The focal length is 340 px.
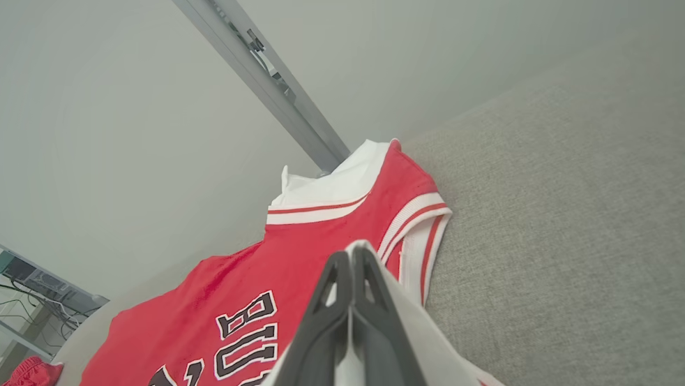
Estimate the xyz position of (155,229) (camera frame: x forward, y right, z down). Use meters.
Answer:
(0.863, -0.472, 0.093)

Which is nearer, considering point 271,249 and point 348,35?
point 271,249

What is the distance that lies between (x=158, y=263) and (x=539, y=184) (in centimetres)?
101.0

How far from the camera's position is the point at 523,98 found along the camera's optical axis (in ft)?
0.923

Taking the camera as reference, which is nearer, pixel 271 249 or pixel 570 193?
pixel 570 193

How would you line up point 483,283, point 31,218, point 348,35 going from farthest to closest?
1. point 31,218
2. point 348,35
3. point 483,283

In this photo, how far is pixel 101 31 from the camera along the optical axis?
0.563 m

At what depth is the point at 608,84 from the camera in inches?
9.12

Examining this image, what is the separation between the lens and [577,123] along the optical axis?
21.8 centimetres

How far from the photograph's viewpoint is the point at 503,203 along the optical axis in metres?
0.202

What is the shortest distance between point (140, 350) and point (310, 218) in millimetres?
214

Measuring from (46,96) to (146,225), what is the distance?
13.32 inches

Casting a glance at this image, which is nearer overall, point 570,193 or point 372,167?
point 570,193

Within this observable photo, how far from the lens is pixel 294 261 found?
265mm

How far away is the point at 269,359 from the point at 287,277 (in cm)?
6.4

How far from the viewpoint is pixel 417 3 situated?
1.637ft

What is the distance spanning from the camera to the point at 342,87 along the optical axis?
591 millimetres

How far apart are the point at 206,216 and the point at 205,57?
0.375m

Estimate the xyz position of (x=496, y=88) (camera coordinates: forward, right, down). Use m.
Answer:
(0.556, 0.241, -0.163)

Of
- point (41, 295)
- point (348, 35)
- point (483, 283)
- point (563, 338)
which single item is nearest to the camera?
point (563, 338)

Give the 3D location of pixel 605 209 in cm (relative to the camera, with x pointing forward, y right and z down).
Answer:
(16.3, 12.7, 0.8)

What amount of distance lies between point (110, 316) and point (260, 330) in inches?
15.94

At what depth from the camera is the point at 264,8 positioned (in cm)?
52.9
